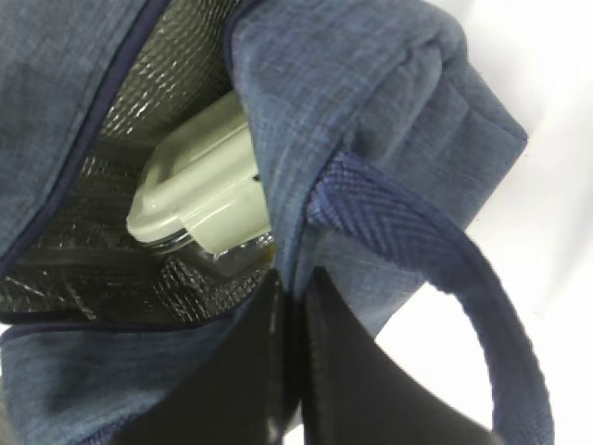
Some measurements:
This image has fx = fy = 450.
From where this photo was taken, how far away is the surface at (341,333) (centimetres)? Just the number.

8.6

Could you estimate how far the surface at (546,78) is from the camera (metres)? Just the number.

0.263

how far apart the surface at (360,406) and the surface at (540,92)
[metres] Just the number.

0.256

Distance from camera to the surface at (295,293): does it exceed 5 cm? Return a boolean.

true

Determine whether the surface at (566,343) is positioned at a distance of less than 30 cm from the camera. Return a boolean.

true

